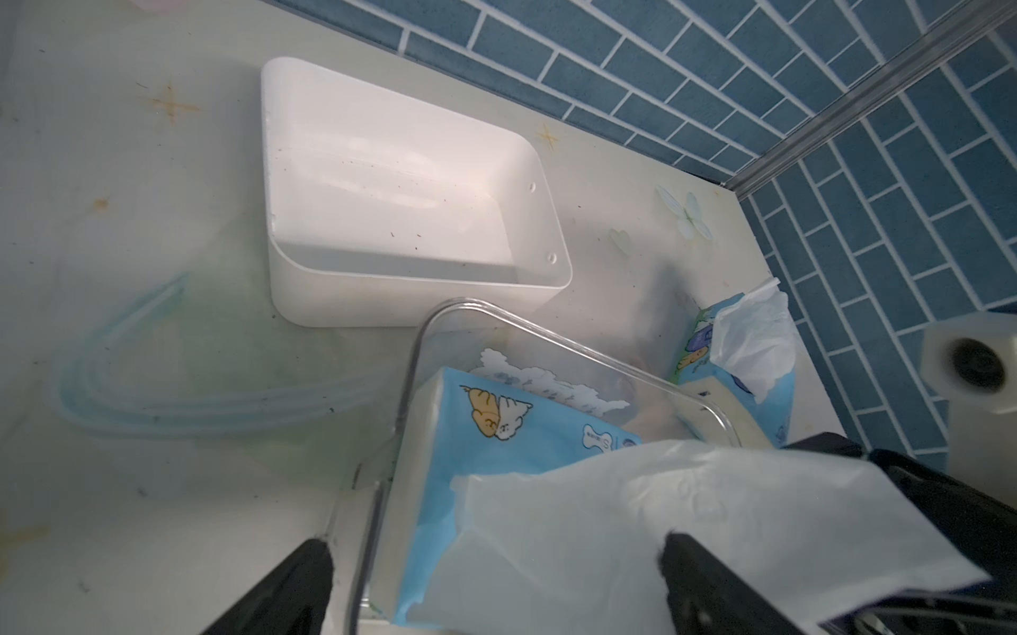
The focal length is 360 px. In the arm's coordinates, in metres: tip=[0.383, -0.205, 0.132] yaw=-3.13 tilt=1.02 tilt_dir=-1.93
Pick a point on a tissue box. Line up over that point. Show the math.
Tissue box: at (757, 419)
Spot straight below the gripper: (379, 533)
Gap right in the picture ≈ 0.301 m
Gap up in the picture ≈ 0.081 m
Picture right, in the arm's axes = (cos(yaw), sin(yaw)) = (cos(-3.13), sin(-3.13)) = (-1.000, -0.012)
Picture up, in the arm's axes = (-sin(yaw), cos(yaw)) = (0.012, -1.000)
Move = gap right * picture right + gap up * picture up = 0.301 * (-1.000, -0.012) + 0.081 * (0.012, -1.000) = (-0.300, -0.085) m
Goal = tip + move = (0.383, -0.205) + (-0.300, -0.085) = (0.083, -0.290) m
Length of the move = sqrt((-0.300)^2 + (-0.085)^2) = 0.312 m
Already lined up (within 0.02 m)? 0.312 >= 0.02, so no
